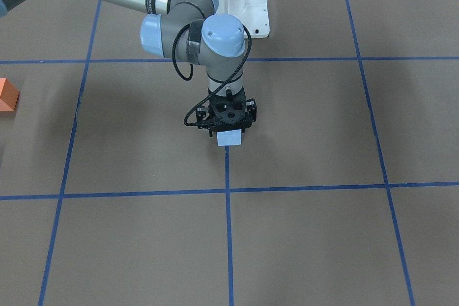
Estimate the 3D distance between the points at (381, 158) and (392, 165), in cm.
3.2
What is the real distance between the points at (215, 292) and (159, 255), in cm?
15.0
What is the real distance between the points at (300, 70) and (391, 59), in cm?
28.4
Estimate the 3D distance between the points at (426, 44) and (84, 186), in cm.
106.9
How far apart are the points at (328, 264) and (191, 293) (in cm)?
31.2
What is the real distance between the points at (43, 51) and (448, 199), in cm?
117.5
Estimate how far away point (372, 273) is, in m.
0.767
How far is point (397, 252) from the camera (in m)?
0.790
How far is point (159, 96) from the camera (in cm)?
93.2
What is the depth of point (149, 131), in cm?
88.8
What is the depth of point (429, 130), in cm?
93.1
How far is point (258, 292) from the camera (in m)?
0.744
